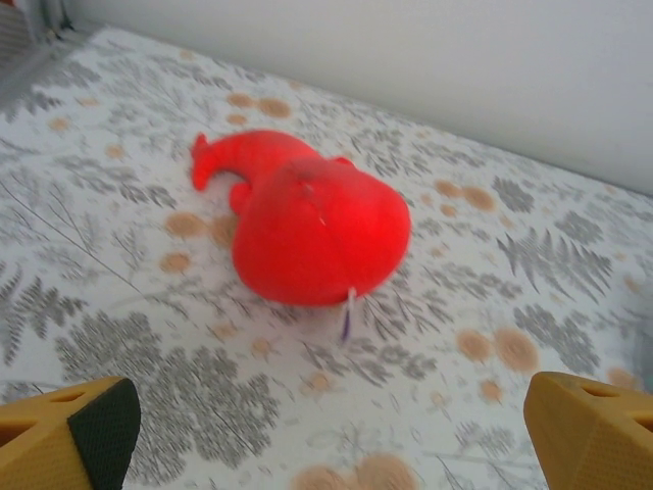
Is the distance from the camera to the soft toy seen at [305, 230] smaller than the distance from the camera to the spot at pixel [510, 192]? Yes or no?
yes

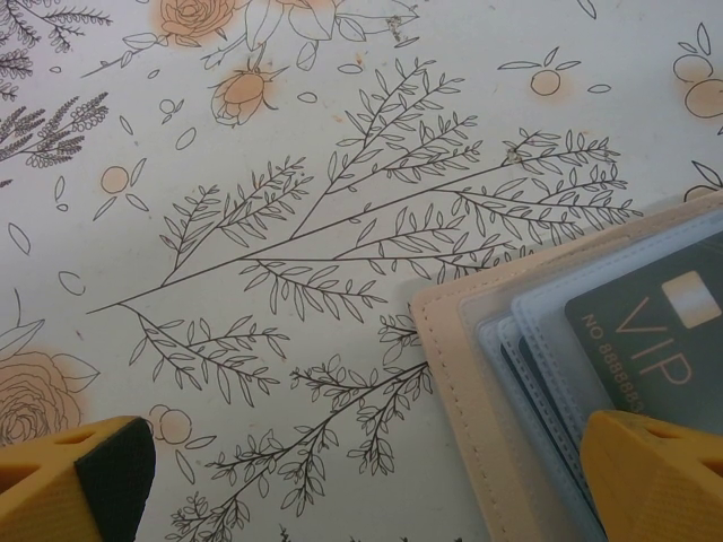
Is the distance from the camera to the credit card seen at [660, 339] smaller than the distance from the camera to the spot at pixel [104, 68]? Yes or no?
yes

